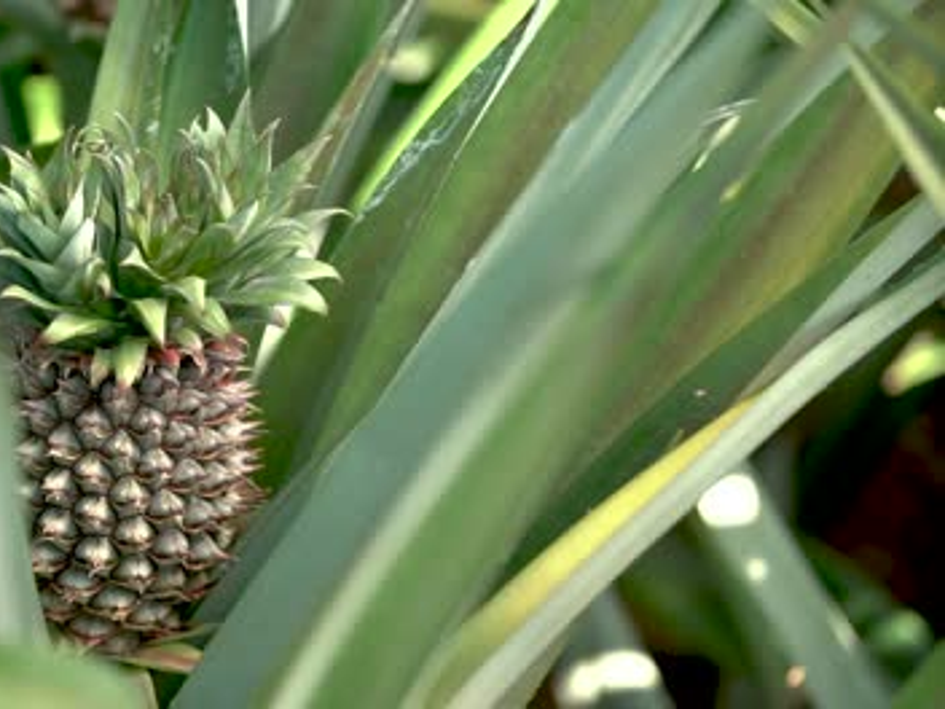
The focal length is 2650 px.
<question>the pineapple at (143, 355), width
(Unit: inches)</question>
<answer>I'd put it at 4.3 in.</answer>
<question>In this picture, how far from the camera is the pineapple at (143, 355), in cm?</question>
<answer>It's about 120.1 cm away.</answer>
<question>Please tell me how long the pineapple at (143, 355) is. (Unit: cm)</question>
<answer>Roughly 24.5 cm at its longest.</answer>
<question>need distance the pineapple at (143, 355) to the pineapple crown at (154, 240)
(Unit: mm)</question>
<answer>Looks like 57 mm.</answer>
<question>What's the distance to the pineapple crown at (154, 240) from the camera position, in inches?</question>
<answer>I'd estimate 48.0 in.</answer>
